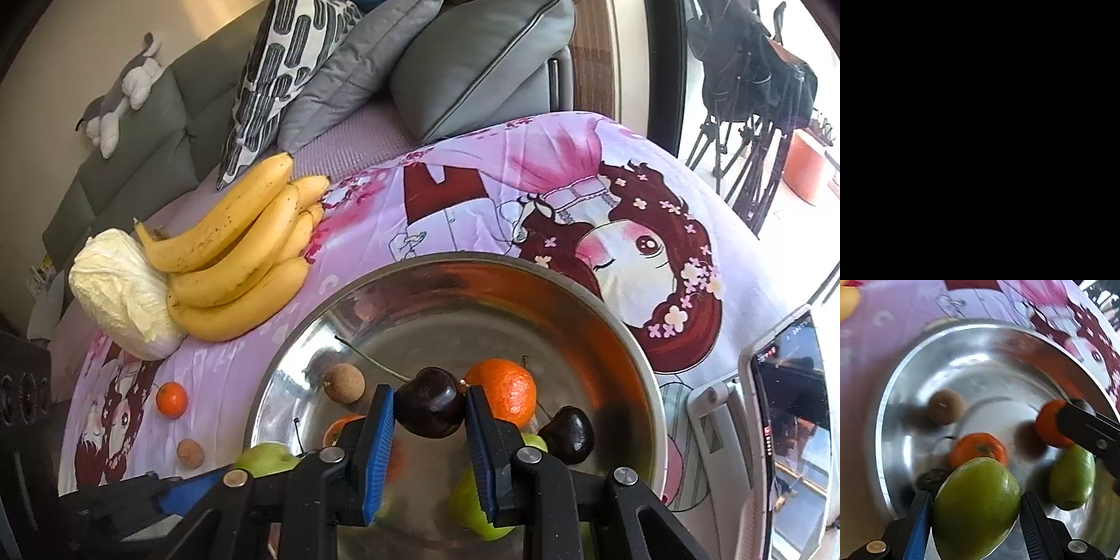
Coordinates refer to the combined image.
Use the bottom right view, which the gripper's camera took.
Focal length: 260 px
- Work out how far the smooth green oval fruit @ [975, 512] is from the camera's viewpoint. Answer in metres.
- It's 0.105 m away.
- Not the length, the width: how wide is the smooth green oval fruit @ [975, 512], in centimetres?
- About 5.0 cm.
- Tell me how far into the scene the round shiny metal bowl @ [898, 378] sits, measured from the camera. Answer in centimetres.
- I'd estimate 16.0 cm.
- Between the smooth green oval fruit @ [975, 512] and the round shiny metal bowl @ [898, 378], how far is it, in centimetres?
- Looks like 10.0 cm.
